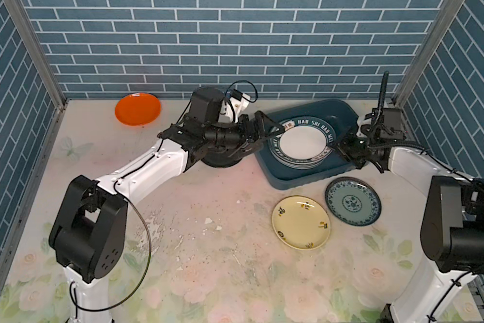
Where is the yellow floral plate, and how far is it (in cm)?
(298, 222), 95.4 cm
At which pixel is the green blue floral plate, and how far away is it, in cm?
(355, 201), 99.0 cm
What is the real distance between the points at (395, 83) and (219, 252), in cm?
85.1
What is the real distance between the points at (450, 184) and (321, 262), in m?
0.443
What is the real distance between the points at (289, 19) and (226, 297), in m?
0.771
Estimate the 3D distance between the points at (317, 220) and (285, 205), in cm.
9.2
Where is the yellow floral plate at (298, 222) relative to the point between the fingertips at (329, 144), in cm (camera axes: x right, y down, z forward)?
-9.8, 20.7, -4.7
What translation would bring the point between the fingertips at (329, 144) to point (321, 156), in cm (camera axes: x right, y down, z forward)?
-3.1, 3.2, -2.6
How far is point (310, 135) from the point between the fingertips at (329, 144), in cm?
9.9
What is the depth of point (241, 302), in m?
0.823
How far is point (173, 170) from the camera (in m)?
0.638
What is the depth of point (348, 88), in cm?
125.2
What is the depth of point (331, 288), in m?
0.843
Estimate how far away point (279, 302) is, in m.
0.825
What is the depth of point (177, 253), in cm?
89.9
